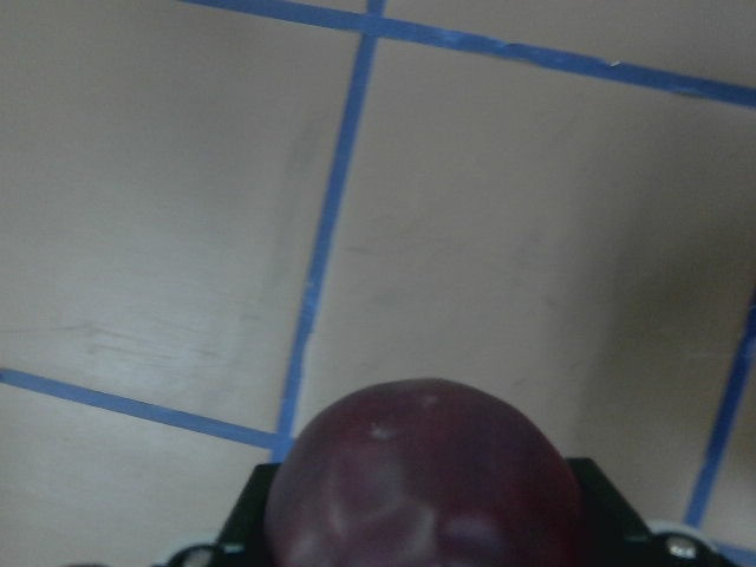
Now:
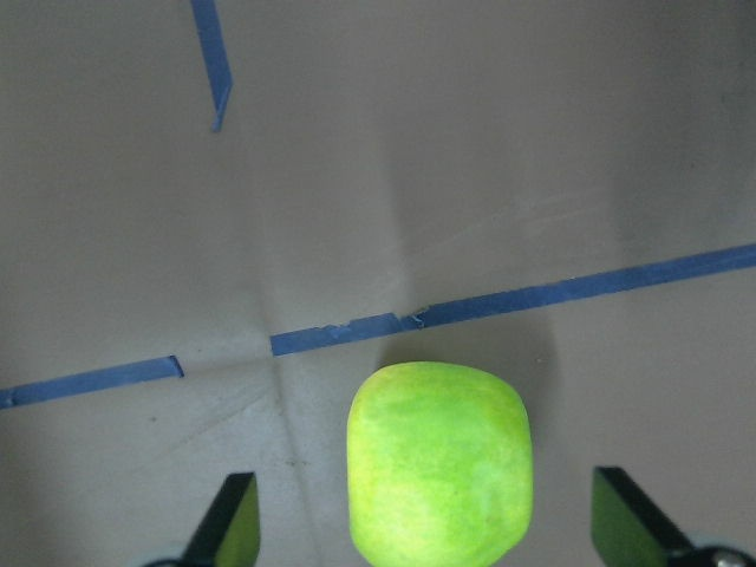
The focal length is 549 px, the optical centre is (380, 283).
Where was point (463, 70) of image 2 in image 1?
[82, 221]
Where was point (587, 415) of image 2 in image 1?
[87, 492]
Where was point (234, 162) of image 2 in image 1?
out of view
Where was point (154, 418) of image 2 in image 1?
out of view
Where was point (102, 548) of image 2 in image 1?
out of view
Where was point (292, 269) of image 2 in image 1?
out of view
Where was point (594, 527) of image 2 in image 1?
on the gripper
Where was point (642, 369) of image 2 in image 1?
[134, 476]
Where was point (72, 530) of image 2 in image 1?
out of view
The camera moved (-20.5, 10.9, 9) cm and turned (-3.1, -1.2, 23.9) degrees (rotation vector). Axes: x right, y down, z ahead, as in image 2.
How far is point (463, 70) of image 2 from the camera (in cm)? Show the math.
In image 1: (82, 221)
Lens distortion: small
With the camera's turn undone = (82, 221) rotated by (3.1, 1.2, -23.9) degrees = (90, 315)
Disparity in x = 90 − 463 = -373 px
Pixels from centre = 90 − 380 = -290 px
Depth = (focal length × move right − pixels from centre × move ahead) ÷ disparity = (549 × (-20.5) − (-290) × 9) ÷ (-373) = (-11254.5 − (-2610)) ÷ (-373) = -8644.5 ÷ (-373) = 23.2 cm
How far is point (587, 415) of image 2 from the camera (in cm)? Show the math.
In image 1: (87, 492)
Lens distortion: small
With the camera's turn undone = (87, 492) rotated by (3.1, 1.2, -23.9) degrees = (208, 552)
Disparity in x = 208 − 587 = -379 px
Pixels from centre = 208 − 380 = -172 px
Depth = (focal length × move right − pixels from centre × move ahead) ÷ disparity = (549 × (-20.5) − (-172) × 9) ÷ (-379) = (-11254.5 − (-1548)) ÷ (-379) = -9706.5 ÷ (-379) = 25.6 cm
